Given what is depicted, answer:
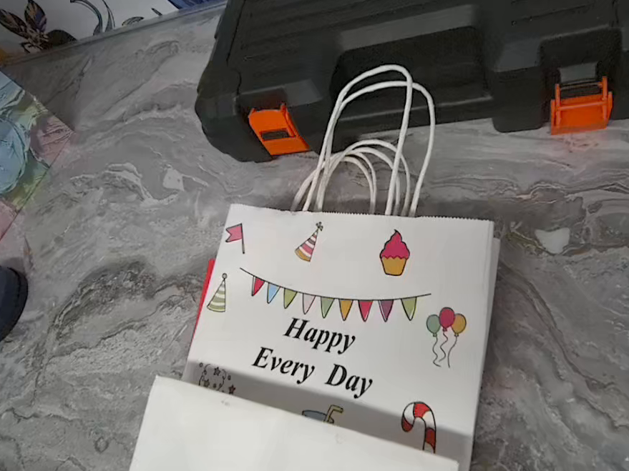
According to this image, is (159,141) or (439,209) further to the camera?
(159,141)

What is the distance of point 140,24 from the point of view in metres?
0.69

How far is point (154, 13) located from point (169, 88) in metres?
0.19

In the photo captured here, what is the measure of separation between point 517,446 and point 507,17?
0.860 feet

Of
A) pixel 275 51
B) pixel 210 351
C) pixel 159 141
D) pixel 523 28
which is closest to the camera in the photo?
pixel 523 28

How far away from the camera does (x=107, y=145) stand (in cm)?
57.9

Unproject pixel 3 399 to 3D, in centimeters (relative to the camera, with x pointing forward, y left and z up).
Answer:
(46.6, 28.8, -14.3)

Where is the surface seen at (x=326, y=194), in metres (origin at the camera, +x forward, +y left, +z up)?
(0.418, -0.012, 0.033)

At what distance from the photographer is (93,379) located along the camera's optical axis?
433 millimetres

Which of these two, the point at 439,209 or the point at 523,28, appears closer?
the point at 523,28

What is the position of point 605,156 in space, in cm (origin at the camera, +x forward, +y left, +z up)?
(33.0, -20.9, 5.3)

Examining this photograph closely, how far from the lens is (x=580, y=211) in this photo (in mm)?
321

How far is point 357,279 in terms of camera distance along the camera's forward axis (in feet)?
1.09

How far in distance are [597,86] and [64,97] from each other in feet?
2.10

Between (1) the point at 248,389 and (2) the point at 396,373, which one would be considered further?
(1) the point at 248,389

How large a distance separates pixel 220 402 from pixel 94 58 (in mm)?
551

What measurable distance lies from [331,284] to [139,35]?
0.49m

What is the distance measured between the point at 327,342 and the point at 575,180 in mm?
207

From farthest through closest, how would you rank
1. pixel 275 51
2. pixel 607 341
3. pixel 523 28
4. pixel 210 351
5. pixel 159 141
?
pixel 159 141, pixel 275 51, pixel 210 351, pixel 523 28, pixel 607 341

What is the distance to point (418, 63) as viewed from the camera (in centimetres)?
36.5

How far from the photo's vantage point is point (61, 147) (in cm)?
61.1

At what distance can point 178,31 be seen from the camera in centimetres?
63.0

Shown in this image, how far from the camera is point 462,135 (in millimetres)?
388
